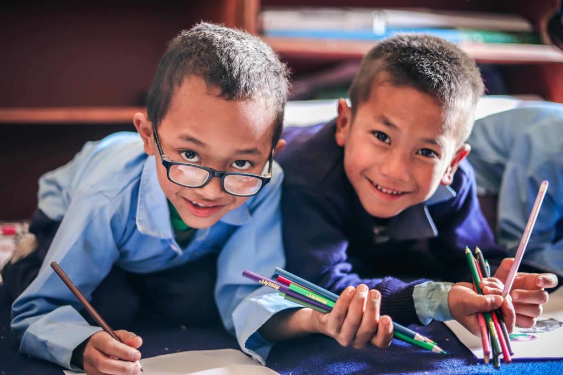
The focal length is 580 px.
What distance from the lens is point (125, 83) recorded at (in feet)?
6.25

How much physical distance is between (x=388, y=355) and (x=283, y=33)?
1131 millimetres

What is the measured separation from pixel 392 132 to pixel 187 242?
0.40 meters

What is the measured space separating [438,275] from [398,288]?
21 cm

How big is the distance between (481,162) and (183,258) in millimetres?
790

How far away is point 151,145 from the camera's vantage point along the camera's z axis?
3.03ft

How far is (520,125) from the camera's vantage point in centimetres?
136

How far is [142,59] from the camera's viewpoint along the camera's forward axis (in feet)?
6.24

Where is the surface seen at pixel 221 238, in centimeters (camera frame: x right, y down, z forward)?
(-11, 9, 104)

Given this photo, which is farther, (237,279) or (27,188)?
(27,188)

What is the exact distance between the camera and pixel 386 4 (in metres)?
2.07

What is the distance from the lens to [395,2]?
2.07 metres

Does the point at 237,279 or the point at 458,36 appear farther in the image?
the point at 458,36

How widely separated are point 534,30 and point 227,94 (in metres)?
1.51

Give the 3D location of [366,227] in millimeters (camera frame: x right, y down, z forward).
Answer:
(158, 74, 1084)

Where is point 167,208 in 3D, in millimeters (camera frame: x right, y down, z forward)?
(-188, 35, 962)

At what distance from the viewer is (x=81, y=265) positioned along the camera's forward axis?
0.90 meters

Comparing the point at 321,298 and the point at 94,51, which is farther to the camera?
the point at 94,51

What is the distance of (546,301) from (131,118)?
122 cm

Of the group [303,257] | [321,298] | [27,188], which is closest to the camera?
[321,298]

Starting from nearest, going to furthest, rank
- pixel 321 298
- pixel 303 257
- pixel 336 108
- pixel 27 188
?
1. pixel 321 298
2. pixel 303 257
3. pixel 336 108
4. pixel 27 188

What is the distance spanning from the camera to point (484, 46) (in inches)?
72.3

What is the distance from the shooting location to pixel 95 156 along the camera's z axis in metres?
1.10
